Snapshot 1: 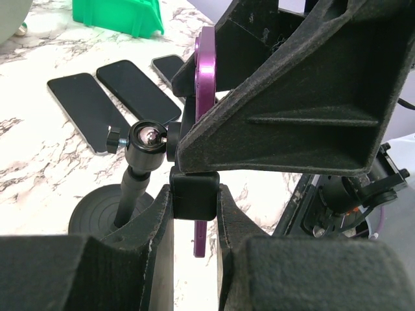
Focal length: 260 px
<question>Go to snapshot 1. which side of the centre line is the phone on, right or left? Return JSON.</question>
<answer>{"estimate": "left"}</answer>
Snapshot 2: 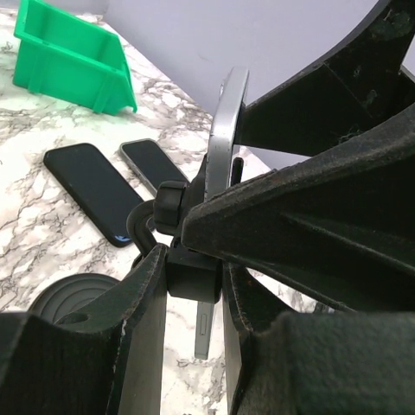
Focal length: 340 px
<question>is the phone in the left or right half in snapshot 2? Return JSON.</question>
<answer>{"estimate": "left"}</answer>
